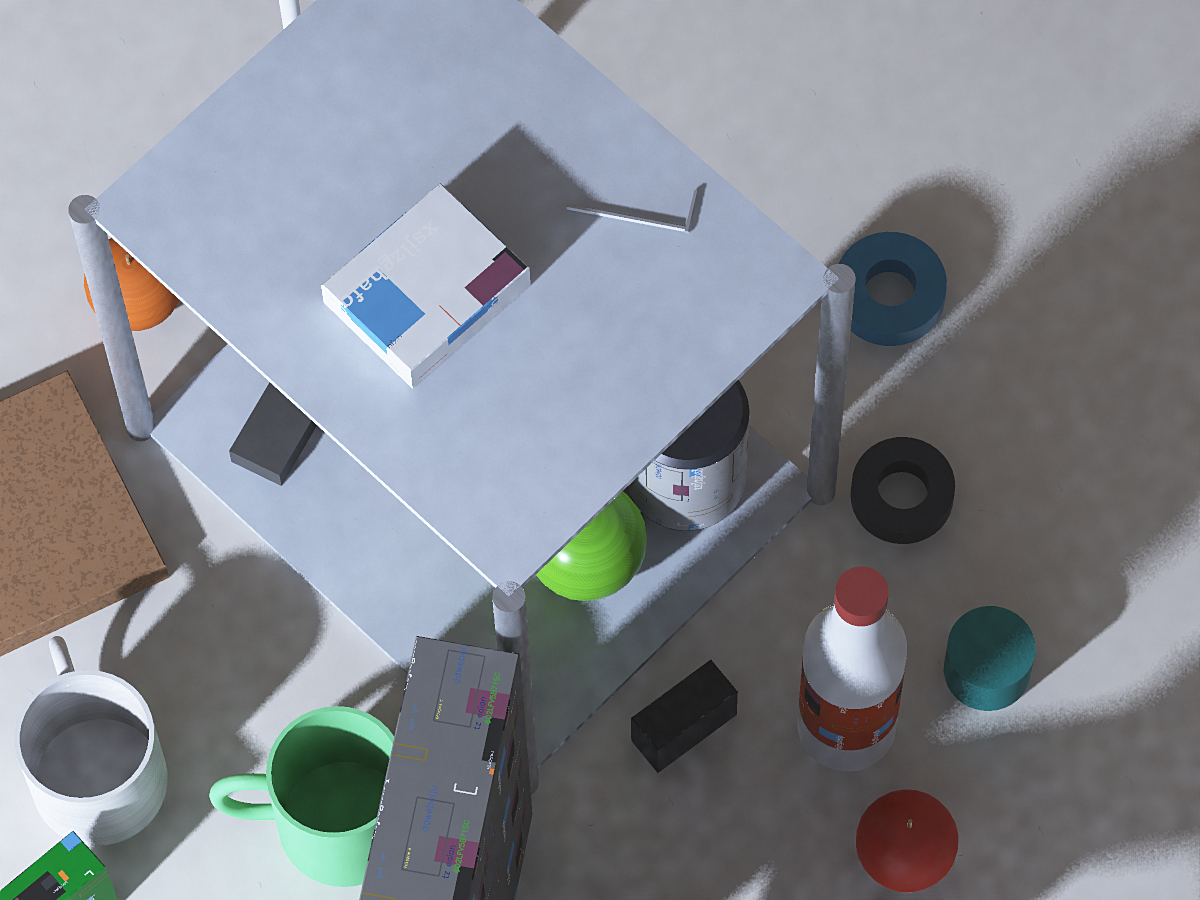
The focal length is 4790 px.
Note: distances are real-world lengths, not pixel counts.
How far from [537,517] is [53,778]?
1.440 feet

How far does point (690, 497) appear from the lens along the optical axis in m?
2.89

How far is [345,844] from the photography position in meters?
2.79

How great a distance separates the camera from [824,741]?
2.85 m

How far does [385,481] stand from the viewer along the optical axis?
2.62m

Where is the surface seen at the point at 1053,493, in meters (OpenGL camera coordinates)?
(0.280, -0.027, -2.960)

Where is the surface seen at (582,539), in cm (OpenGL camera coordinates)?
(-1.1, -5.4, -287.4)

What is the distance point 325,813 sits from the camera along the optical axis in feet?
9.46

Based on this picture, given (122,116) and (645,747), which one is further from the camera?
(122,116)

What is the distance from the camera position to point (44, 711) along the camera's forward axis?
9.372 ft

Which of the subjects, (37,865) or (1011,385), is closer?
(37,865)

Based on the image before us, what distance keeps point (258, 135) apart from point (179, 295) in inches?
4.21

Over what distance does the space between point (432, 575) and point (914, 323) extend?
340 millimetres

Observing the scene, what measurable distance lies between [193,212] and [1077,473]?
61.2cm

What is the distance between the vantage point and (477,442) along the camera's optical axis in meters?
2.63

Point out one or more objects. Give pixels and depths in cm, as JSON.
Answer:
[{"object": "block", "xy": [272, 437], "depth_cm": 295.4}, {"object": "bottle", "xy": [852, 675], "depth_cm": 275.2}]

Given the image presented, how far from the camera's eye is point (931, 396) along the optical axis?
9.796 feet
